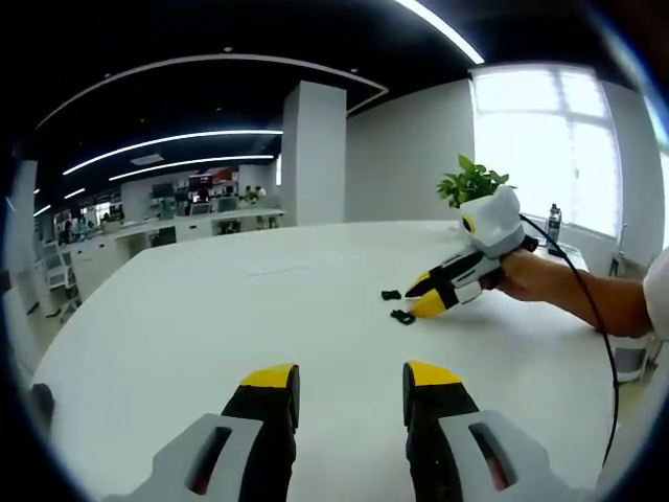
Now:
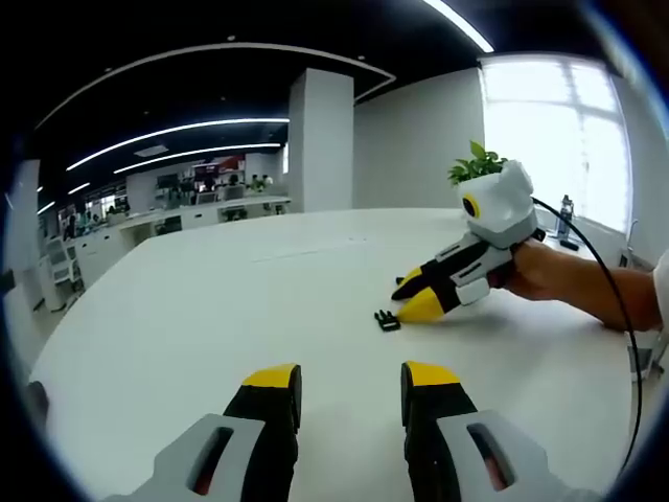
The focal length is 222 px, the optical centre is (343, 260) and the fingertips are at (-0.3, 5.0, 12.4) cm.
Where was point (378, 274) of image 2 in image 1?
[373, 284]
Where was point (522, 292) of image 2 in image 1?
[512, 293]
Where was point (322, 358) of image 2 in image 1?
[321, 364]
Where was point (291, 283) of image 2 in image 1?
[287, 295]
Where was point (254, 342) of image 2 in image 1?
[254, 348]
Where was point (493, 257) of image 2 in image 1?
[485, 265]
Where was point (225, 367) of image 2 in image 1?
[223, 372]
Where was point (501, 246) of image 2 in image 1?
[491, 256]
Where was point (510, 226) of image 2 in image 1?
[499, 240]
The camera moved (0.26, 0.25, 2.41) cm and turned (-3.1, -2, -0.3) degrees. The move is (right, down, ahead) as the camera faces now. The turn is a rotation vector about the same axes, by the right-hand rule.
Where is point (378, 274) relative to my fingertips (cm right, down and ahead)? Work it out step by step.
In image 1: (373, 284)
Lens distortion: small
Without the rotation = (373, 284) rotated by (3.1, 2, 0.3) degrees = (381, 272)
Shift in x = 381 - 378 = 3 px, too small to triangulate
Depth ≈ 32.2 cm
Right of the camera = (x - centre x) · depth / focal length = (378 - 343) · 32.2 / 222 = 5.1 cm
Down from the camera = (y - centre y) · depth / focal length = (274 - 260) · 32.2 / 222 = 2.0 cm
From the fingertips = (right, down, depth) - fingertips = (5.1, 2.0, 32.2) - (-0.3, 5.0, 12.4) = (5.4, -3.0, 19.8) cm
Between the fingers? no
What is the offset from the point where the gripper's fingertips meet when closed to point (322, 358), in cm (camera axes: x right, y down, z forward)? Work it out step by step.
In image 1: (321, 364)
Lens distortion: too large to triangulate
Depth ≈ 16.1 cm
Right of the camera ≈ -1.6 cm
Down from the camera ≈ 7.6 cm
From the fingertips = (right, down, depth) - fingertips = (-1.6, 7.6, 16.1) - (-0.3, 5.0, 12.4) = (-1.3, 2.6, 3.7) cm
Between the fingers? no
